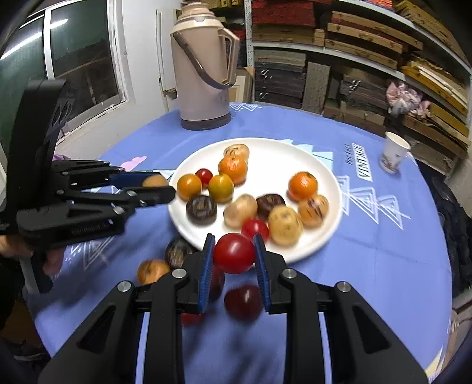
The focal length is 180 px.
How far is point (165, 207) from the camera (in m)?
0.278
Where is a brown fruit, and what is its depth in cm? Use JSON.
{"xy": [152, 270], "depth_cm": 17.0}
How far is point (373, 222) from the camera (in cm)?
22.8
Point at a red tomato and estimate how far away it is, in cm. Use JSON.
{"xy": [234, 253], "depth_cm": 10.5}
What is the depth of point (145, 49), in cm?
96.6
